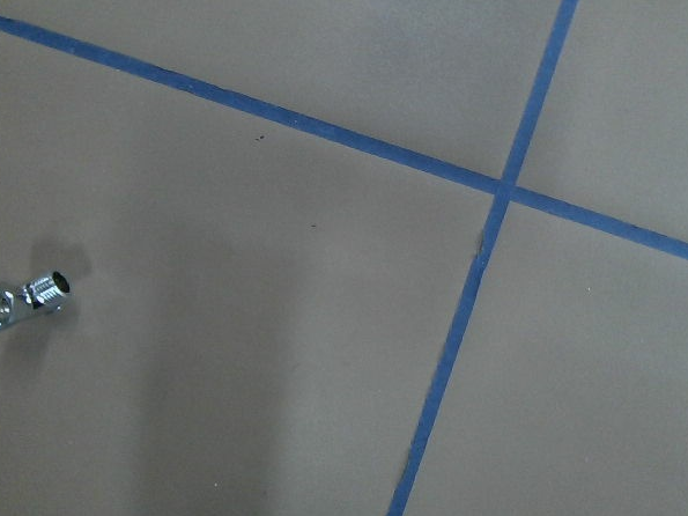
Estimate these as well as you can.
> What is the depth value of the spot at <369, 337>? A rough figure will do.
35 cm.
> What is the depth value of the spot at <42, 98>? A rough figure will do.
34 cm.
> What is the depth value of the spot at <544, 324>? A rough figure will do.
35 cm.
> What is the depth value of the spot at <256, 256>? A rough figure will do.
35 cm.
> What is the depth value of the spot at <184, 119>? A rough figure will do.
34 cm.
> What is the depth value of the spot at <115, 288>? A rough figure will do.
35 cm.
